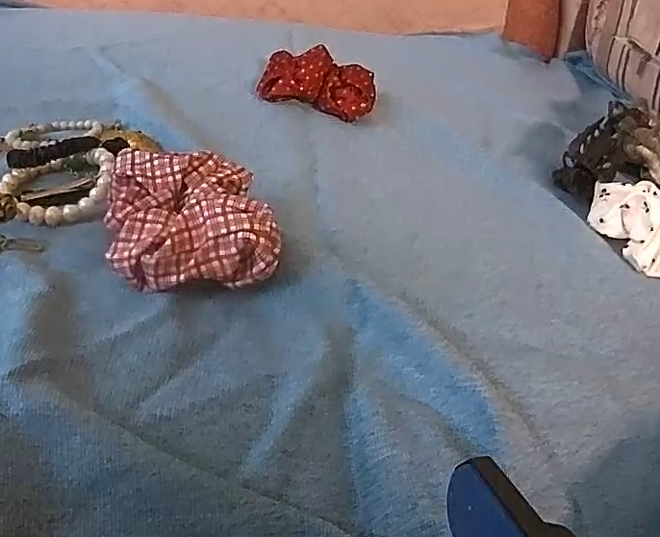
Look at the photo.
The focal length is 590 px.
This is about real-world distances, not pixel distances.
The segment joining the point at 176,494 and the point at 442,415 has a length of 0.112 m.
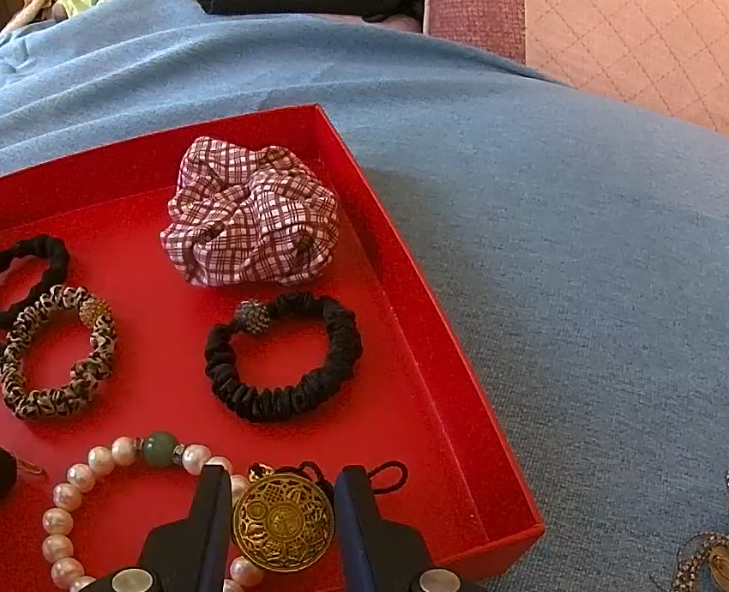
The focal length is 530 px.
The segment joining the point at 407,46 and the point at 602,45 has a length of 0.176 m.
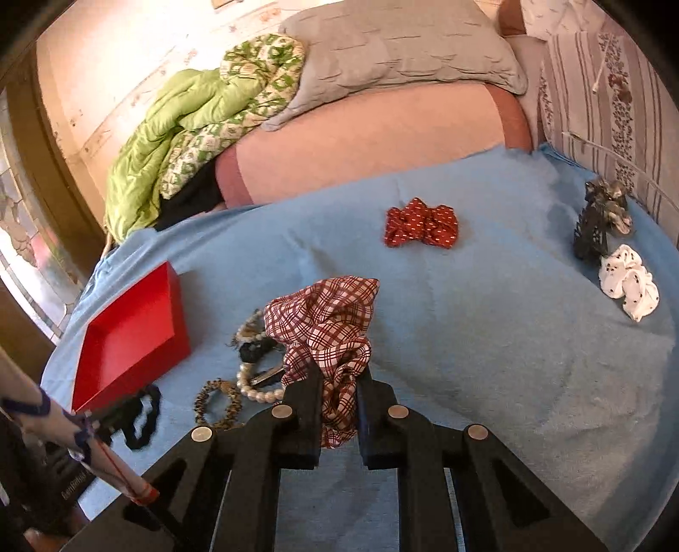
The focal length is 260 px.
The segment joining the point at 283,109 and the point at 320,480 has a length of 0.665 m.
